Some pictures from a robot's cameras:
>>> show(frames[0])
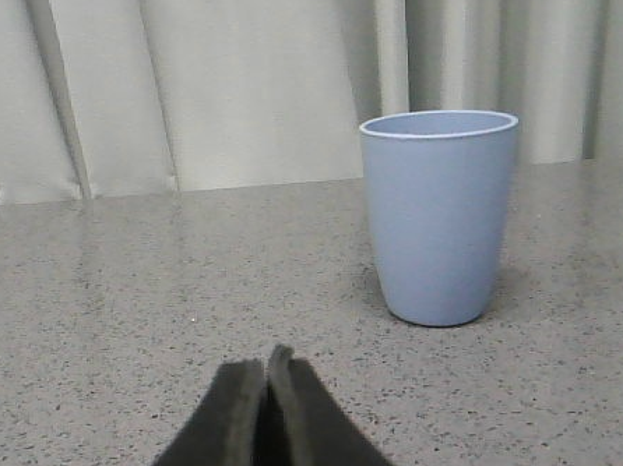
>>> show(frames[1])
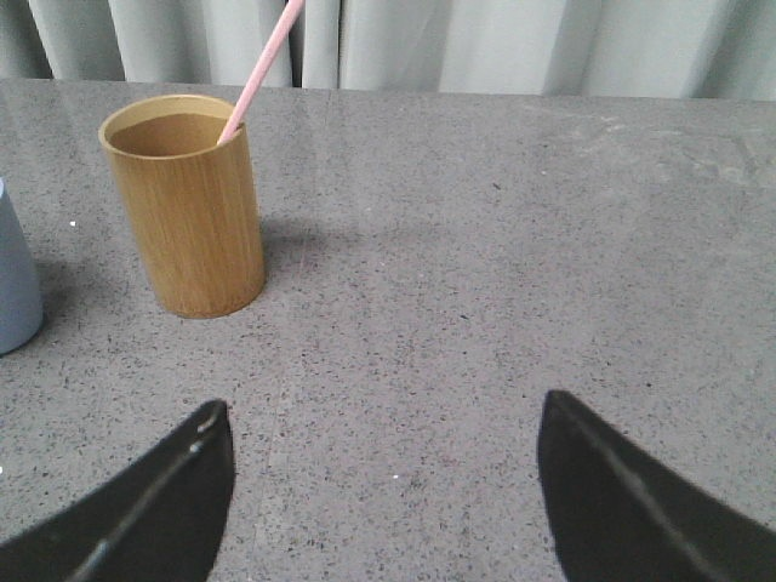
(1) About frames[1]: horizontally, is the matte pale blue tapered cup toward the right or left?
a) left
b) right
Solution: a
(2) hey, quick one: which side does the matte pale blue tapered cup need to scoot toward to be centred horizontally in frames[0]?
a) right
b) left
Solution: b
